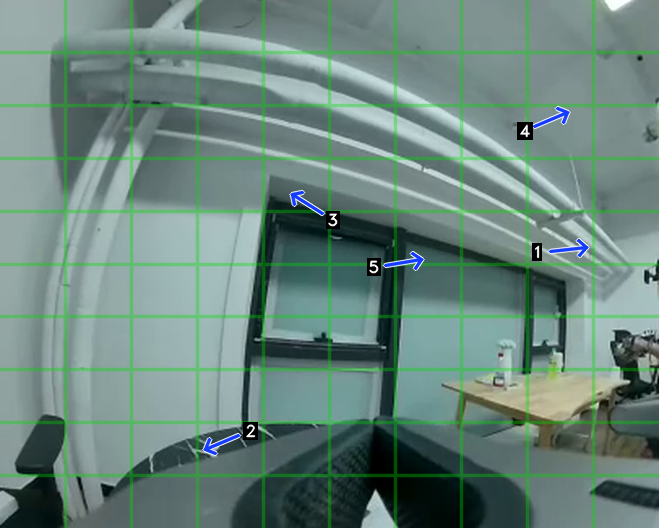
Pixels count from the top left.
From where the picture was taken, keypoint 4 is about 5 ft away.
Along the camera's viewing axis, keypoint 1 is 6 ft out.
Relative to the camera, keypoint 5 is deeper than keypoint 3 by 1 ft.
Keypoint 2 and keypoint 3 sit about 4 ft from each other.
